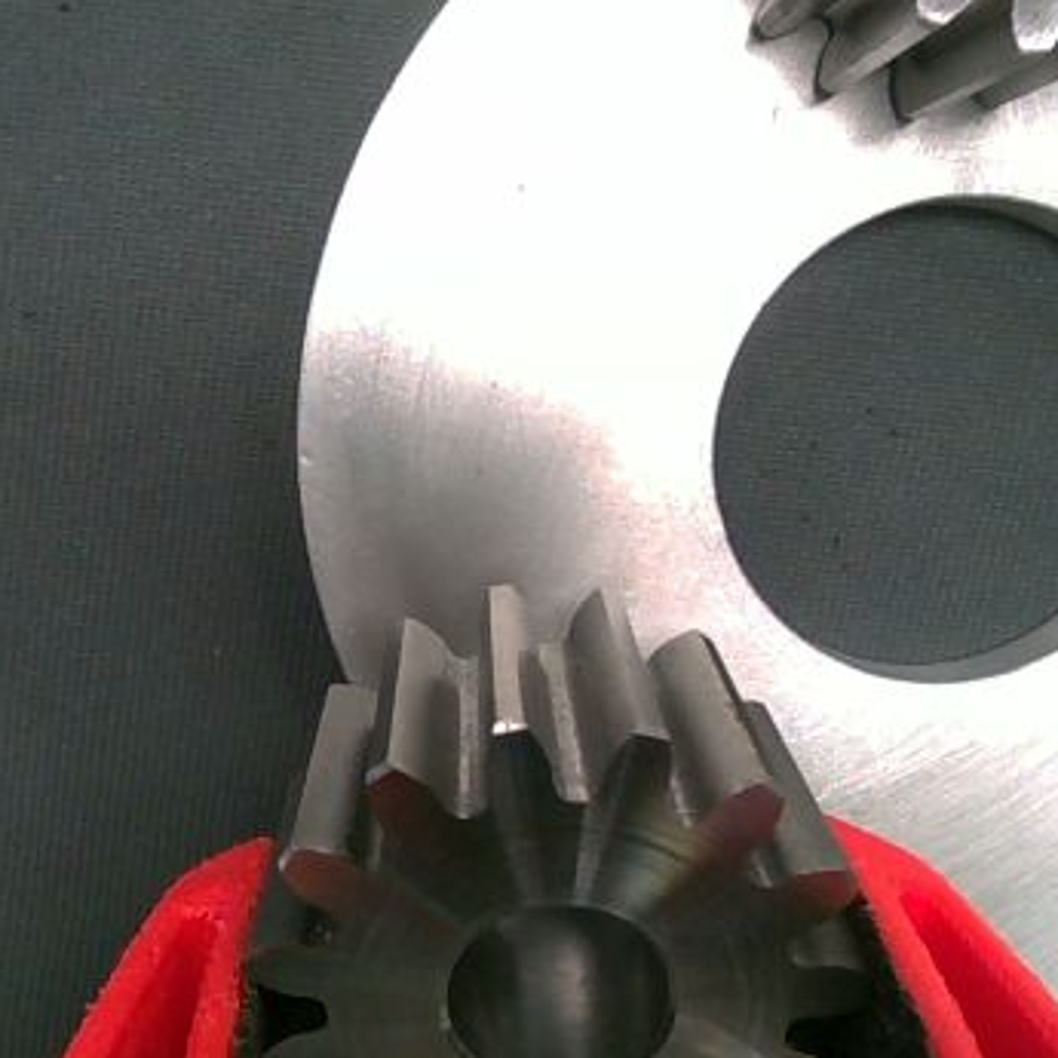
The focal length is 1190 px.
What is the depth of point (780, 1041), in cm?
7.9
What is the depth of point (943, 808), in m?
0.13
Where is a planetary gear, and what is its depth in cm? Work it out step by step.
Position in the image: (562, 921)
Endpoints: (287, 847), (856, 985)
Size in pixels = √((856 − 287)² + (985 − 847)²) = 585 px
Physical size ≈ 3.8 cm
Distance = focal length × physical size / size in pixels = 1190 × 3.8 / 585 = 7.7 cm
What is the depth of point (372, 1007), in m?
0.08
